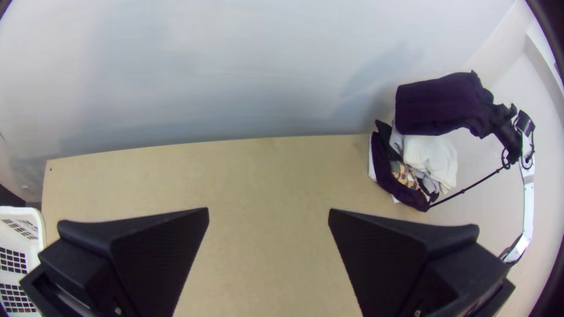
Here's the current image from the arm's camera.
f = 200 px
What's the camera's distance to the surface at (177, 24)? In centimeters, please. No need to be exact. Leave out the unit. 29
Taking depth into account, what's the distance between the surface at (215, 206) and the surface at (210, 257)? In centimeters, please. No need to be exact. Leave out the unit. 10
Along the camera's optical axis, how much farther is the surface at (191, 91) than the surface at (210, 257)? In centimeters, please. No need to be exact. Leave out the unit. 12
If I'm looking through this camera, how far away is the surface at (134, 202)? In centimeters, please. No need to be exact. Leave out the unit. 34
Which is at less depth: the surface at (215, 206) or the surface at (183, 138)? surface at (215, 206)
If you measured straight from the surface at (257, 98) to the surface at (134, 202) with a ruler, what would you get? In centimeters, please. No need to be exact. Leave out the unit. 41
